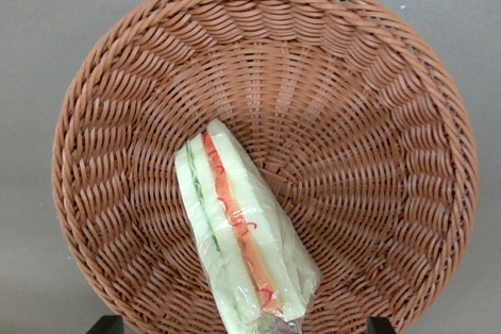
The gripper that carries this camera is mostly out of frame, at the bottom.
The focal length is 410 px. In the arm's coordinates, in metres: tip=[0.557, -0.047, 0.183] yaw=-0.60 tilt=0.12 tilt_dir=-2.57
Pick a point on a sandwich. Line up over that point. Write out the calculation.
Sandwich: pixel (244, 241)
Going straight down, the gripper lands at: (265, 237)
Gap right in the picture ≈ -0.013 m
Gap up in the picture ≈ -0.003 m
Picture right, in the arm's axes = (cos(yaw), sin(yaw)) = (cos(-0.60), sin(-0.60)) = (0.825, -0.565)
Picture up, in the arm's axes = (-sin(yaw), cos(yaw)) = (0.565, 0.825)
Move = gap right × picture right + gap up × picture up = -0.013 × (0.825, -0.565) + (-0.003) × (0.565, 0.825) = (-0.012, 0.005) m
New position = tip + move = (0.557, -0.047) + (-0.012, 0.005) = (0.545, -0.042) m
Length of the move = √((-0.012)² + 0.005²) = 0.013 m
Lined up already (within 0.02 m)? 0.013 < 0.02, so yes
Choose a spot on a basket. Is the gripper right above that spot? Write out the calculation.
Basket: pixel (384, 69)
Going straight down, the gripper lands at: (265, 237)
Gap right in the picture ≈ 0.076 m
Gap up in the picture ≈ 0.097 m
Picture right, in the arm's axes = (cos(yaw), sin(yaw)) = (cos(-0.60), sin(-0.60)) = (0.825, -0.565)
Picture up, in the arm's axes = (-sin(yaw), cos(yaw)) = (0.565, 0.825)
Move = gap right × picture right + gap up × picture up = 0.076 × (0.825, -0.565) + 0.097 × (0.565, 0.825) = (0.118, 0.037) m
New position = tip + move = (0.557, -0.047) + (0.118, 0.037) = (0.675, -0.010) m
Length of the move = √(0.118² + 0.037²) = 0.124 m
Lined up (within 0.02 m)? 0.124 ≥ 0.02, so no
